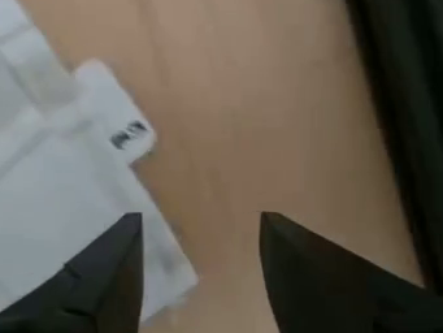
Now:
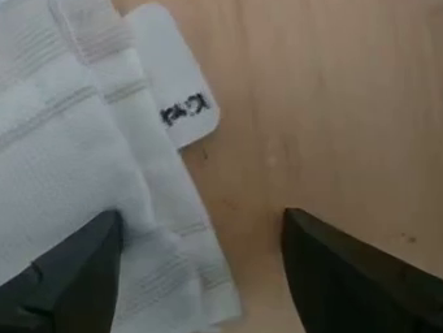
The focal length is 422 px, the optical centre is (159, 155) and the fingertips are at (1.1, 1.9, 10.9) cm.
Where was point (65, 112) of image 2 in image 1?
[36, 150]
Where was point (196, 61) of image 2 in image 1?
[131, 97]
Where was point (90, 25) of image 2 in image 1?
[45, 83]
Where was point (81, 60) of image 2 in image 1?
[42, 111]
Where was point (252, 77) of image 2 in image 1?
[175, 104]
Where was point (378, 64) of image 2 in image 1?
[271, 93]
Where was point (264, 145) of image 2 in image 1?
[192, 154]
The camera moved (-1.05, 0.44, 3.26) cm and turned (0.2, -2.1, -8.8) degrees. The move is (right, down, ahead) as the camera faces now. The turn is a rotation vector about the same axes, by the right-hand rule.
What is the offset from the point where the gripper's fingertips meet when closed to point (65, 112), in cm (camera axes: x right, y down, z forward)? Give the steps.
In image 1: (36, 150)
Lens distortion: small
Corrected for the turn = (36, 150) rotated by (-0.2, 2.1, 8.8) degrees = (55, 134)
Disparity in y = 134 − 112 = 22 px
Pixels from centre = 134 − 155 = -21 px
Depth = (focal length × move down − pixels from centre × move ahead) ÷ disparity = (422 × 0.44 − (-21) × 3.26) ÷ 22 = (185.68 − (-68.46)) ÷ 22 = 254.14 ÷ 22 = 11.6 cm
Right of the camera = (x − centre x) × depth ÷ focal length = (65 − 159) × 11.6 ÷ 422 = -2.6 cm
Down from the camera = (y − centre y) × depth ÷ focal length = (112 − 155) × 11.6 ÷ 422 = -1.2 cm
From the fingertips = (right, down, depth) − fingertips = (-2.6, -1.2, 11.6) − (1.1, 1.9, 10.9) = (-3.7, -3.1, 0.7) cm
Would closing now pinch that exact spot? no
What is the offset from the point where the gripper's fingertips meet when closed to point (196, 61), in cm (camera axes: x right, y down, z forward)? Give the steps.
In image 1: (131, 97)
Lens distortion: small
Corrected for the turn = (131, 97) rotated by (-0.2, 2.1, 8.8) degrees = (156, 96)
Disparity in x = 156 − 196 = -40 px
Pixels from centre = 156 − 159 = -3 px
Depth = (focal length × move right − pixels from centre × move ahead) ÷ disparity = (422 × (-1.05) − (-3) × 3.26) ÷ (-40) = (-443.1 − (-9.78)) ÷ (-40) = -433.32 ÷ (-40) = 10.8 cm
Right of the camera = (x − centre x) × depth ÷ focal length = (196 − 159) × 10.8 ÷ 422 = 0.9 cm
Down from the camera = (y − centre y) × depth ÷ focal length = (61 − 155) × 10.8 ÷ 422 = -2.4 cm
From the fingertips = (right, down, depth) − fingertips = (0.9, -2.4, 10.8) − (1.1, 1.9, 10.9) = (-0.2, -4.3, -0.1) cm
Would closing now pinch that exact spot? no
